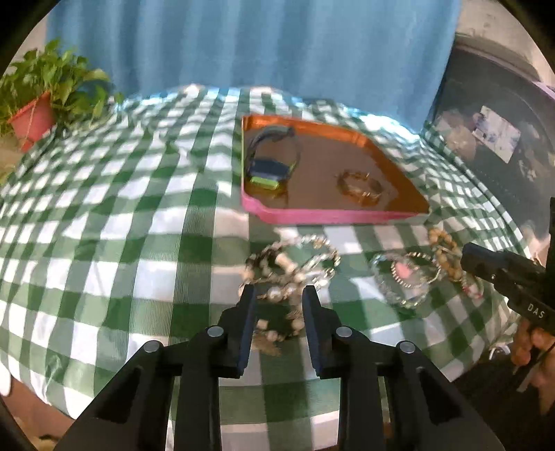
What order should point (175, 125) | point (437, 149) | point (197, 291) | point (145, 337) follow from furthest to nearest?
point (437, 149) > point (175, 125) > point (197, 291) > point (145, 337)

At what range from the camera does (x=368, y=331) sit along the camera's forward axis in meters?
0.141

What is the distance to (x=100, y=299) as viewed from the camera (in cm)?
11.6

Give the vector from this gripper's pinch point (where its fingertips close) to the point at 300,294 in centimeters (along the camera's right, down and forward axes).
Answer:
(1.7, 0.9, 2.4)

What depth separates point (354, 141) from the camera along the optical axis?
1.267 ft

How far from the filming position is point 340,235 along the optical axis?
0.200m

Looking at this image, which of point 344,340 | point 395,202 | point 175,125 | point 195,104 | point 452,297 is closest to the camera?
point 344,340

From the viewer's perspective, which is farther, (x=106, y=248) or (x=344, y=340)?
(x=106, y=248)

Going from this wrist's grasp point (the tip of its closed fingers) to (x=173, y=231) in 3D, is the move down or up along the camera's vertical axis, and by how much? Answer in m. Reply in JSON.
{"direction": "up", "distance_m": 0.037}

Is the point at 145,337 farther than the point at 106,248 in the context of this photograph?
No

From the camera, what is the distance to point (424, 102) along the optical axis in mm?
444

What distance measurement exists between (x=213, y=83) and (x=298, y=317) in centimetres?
57.6

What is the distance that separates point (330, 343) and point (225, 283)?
9.6 cm

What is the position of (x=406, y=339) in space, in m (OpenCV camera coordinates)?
(0.105, 0.086, 0.137)

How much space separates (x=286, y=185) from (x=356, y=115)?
0.429 m

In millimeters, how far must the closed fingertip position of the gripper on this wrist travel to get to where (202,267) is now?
62

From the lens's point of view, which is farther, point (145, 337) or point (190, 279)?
point (190, 279)

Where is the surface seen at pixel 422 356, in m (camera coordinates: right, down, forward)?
(0.053, 0.045, 0.055)

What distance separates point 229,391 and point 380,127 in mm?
679

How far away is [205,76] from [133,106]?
20.6 centimetres

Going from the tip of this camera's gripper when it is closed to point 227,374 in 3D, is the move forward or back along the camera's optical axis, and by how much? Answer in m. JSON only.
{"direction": "back", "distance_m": 0.065}

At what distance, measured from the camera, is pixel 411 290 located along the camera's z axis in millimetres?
170

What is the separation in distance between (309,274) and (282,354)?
0.221 ft

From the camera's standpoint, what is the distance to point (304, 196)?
9.20 inches

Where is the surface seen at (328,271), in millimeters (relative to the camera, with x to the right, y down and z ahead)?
(42, 30, 172)

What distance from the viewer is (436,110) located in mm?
513

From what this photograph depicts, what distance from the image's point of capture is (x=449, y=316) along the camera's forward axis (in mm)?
154
